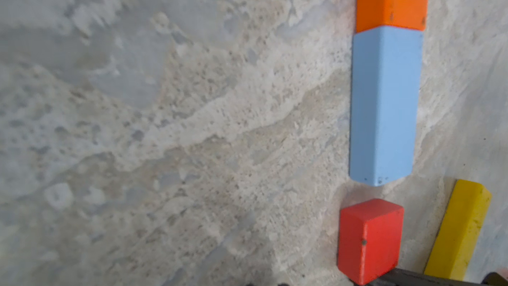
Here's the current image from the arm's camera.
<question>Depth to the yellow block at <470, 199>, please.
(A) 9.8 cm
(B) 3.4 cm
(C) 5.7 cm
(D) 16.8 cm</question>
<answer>(D) 16.8 cm</answer>
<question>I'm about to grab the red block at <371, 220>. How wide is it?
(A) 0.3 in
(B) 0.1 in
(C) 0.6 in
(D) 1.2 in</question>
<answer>(D) 1.2 in</answer>
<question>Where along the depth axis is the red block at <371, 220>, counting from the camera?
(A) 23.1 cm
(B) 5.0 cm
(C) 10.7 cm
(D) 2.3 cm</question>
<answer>(C) 10.7 cm</answer>
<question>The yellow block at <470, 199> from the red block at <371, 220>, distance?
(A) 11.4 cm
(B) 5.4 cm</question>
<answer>(A) 11.4 cm</answer>
